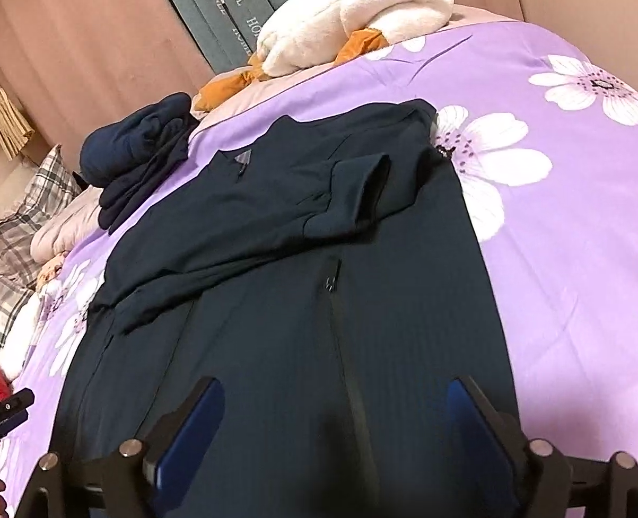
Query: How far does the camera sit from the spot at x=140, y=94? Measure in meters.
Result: 1.221 m.
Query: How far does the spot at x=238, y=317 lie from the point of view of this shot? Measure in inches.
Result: 10.0 in.
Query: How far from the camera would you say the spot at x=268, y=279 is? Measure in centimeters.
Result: 27.4 cm.
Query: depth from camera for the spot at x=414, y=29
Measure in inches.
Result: 21.0 in.
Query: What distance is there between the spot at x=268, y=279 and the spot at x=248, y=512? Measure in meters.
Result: 0.184 m.
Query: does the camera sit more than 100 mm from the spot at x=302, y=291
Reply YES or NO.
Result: YES.
